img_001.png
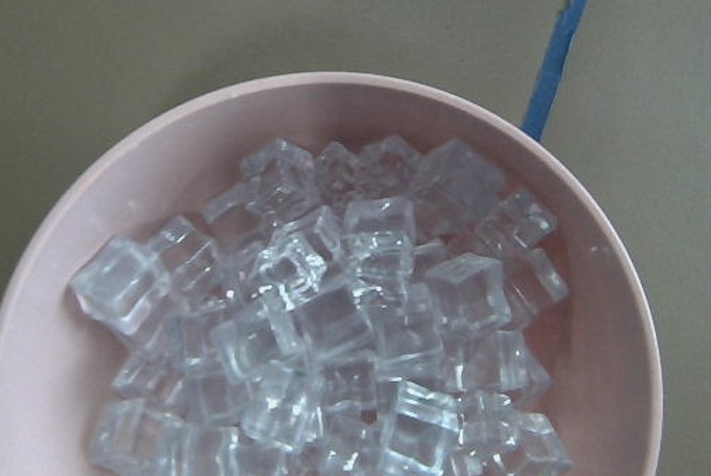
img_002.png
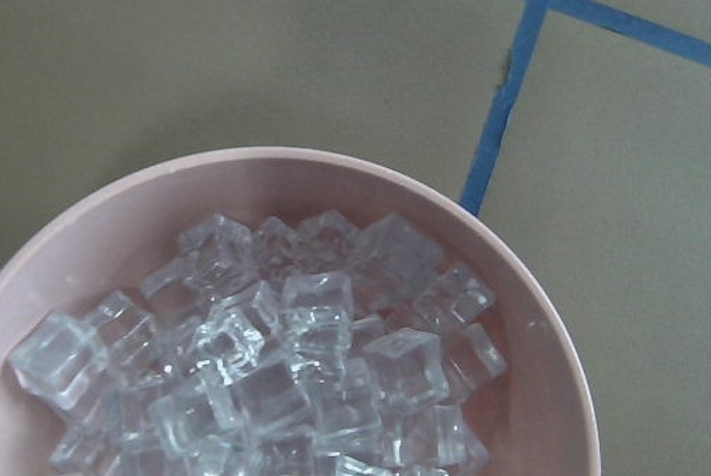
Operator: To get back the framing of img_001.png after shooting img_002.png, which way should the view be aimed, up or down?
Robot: down
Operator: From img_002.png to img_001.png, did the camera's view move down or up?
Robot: down
